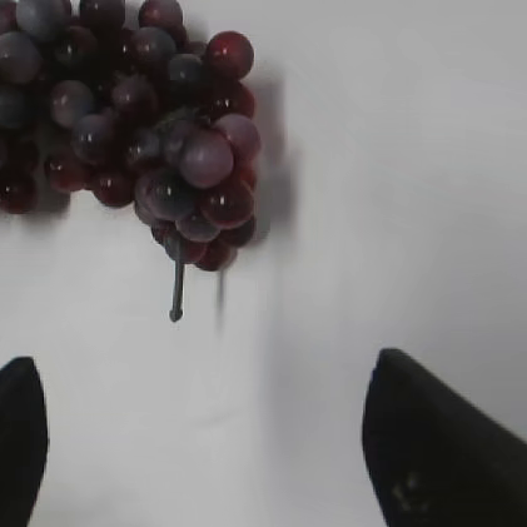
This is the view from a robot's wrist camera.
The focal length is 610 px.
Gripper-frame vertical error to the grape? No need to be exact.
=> Up 32mm
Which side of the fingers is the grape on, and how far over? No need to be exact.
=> Left 49mm
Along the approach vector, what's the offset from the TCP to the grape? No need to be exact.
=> 135mm
